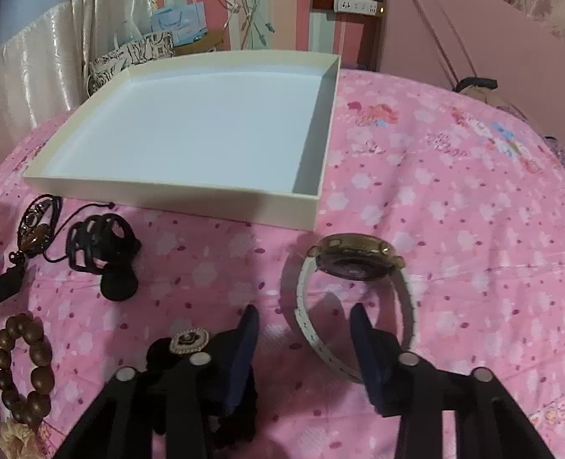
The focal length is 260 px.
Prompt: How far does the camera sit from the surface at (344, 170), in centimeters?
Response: 19.3 centimeters.

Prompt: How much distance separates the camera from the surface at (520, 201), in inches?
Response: Maybe 6.6 inches.

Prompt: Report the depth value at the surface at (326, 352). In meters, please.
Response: I'd say 0.109 meters.

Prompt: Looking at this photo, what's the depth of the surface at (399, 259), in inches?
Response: I'd say 4.7 inches.

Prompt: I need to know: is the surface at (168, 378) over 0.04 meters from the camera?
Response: yes

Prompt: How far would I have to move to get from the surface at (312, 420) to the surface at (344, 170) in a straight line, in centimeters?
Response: Just about 17.0 centimeters.

